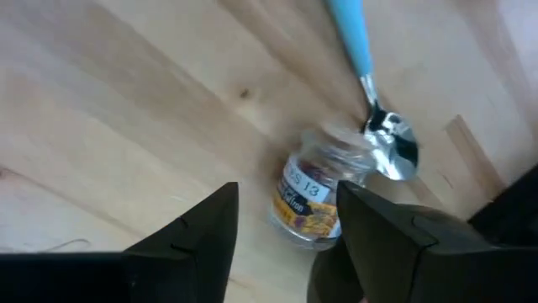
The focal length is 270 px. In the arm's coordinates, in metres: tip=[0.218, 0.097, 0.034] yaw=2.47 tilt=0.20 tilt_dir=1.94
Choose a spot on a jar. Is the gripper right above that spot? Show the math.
Jar: at (333, 158)
Where the gripper would land: (270, 143)
Error right in the picture: about 0.026 m
Error up in the picture: about 0.003 m
Picture right, in the arm's axes = (cos(yaw), sin(yaw)) = (cos(2.47), sin(2.47)) = (-0.783, 0.622)
Picture up, in the arm's axes = (-sin(yaw), cos(yaw)) = (-0.622, -0.783)
Move = error right * picture right + error up * picture up = 0.026 * (-0.783, 0.622) + 0.003 * (-0.622, -0.783) = (-0.022, 0.014) m
New position = tip + move = (0.218, 0.097) + (-0.022, 0.014) = (0.196, 0.111) m
Distance to move = sqrt((-0.022)^2 + 0.014^2) = 0.026 m
Lined up (within 0.02 m)? 0.026 >= 0.02, so no
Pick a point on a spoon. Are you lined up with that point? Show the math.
Spoon: at (387, 129)
Where the gripper would land: (270, 143)
Error right in the picture: about 0.067 m
Error up in the picture: about 0.007 m
Picture right, in the arm's axes = (cos(yaw), sin(yaw)) = (cos(2.47), sin(2.47)) = (-0.783, 0.622)
Picture up, in the arm's axes = (-sin(yaw), cos(yaw)) = (-0.622, -0.783)
Move = error right * picture right + error up * picture up = 0.067 * (-0.783, 0.622) + 0.007 * (-0.622, -0.783) = (-0.057, 0.036) m
New position = tip + move = (0.218, 0.097) + (-0.057, 0.036) = (0.161, 0.133) m
Distance to move = sqrt((-0.057)^2 + 0.036^2) = 0.067 m
Lined up (within 0.02 m)? 0.067 >= 0.02, so no
